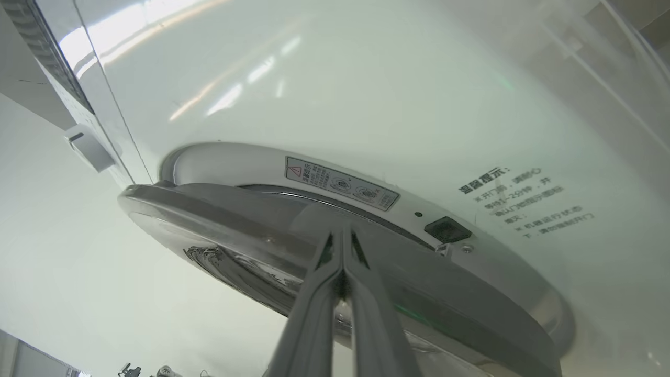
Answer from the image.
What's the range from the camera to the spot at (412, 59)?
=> About 8.2 centimeters
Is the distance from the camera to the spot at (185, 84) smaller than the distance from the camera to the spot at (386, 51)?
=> No
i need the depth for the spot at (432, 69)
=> About 8.2 centimeters
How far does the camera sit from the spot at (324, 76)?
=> About 10.0 centimeters
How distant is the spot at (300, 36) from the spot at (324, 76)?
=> About 1.6 centimeters
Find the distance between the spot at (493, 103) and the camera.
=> About 8.4 centimeters
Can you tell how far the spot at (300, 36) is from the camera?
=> About 8.9 centimeters
